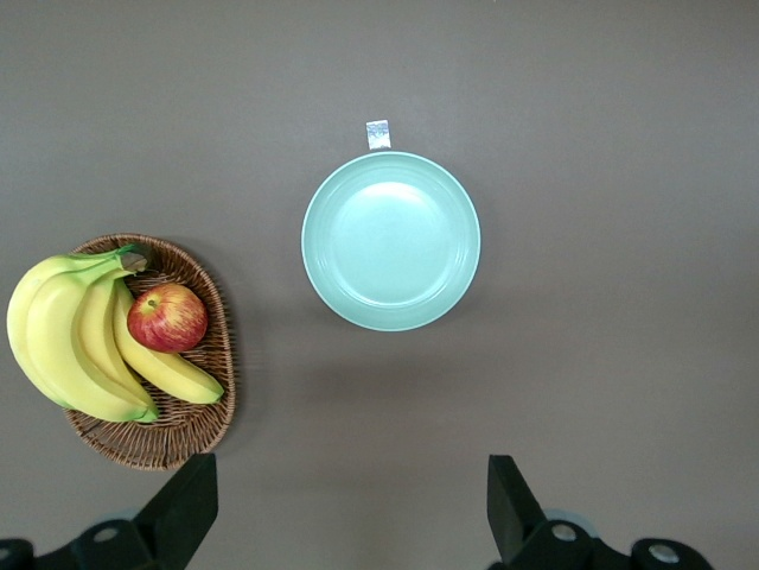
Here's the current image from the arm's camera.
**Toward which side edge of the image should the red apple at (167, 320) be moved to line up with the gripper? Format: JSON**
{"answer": "right"}

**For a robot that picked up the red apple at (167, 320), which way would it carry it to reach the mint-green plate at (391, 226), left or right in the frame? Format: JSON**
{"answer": "right"}

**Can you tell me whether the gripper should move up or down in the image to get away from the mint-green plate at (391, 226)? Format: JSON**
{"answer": "down"}

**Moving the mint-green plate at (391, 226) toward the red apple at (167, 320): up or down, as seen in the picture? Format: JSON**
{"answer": "down"}

